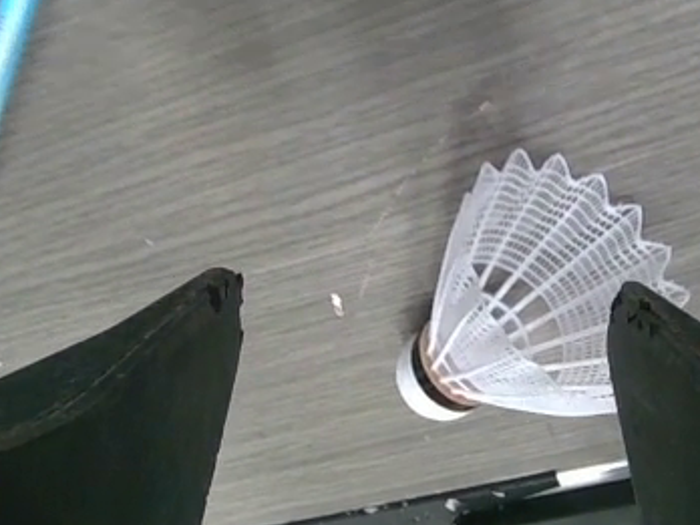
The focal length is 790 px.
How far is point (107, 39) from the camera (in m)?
0.179
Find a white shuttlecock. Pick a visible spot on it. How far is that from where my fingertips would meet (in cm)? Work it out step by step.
Where the fingertips would meet: at (420, 291), depth ~ 14.9 cm
White shuttlecock: at (542, 248), depth ~ 20.1 cm
Ahead = object depth - fingertip depth = 20.1 - 14.9 = 5.2 cm
Right of the fingertips ~ 3.0 cm
Down from the fingertips ~ -0.5 cm
Distance = sqrt(ahead**2 + right**2 + down**2) = sqrt(5.2**2 + 3.0**2 + (-0.5)**2) = 6.0 cm
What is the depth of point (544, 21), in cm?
17.4
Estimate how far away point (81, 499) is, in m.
0.083
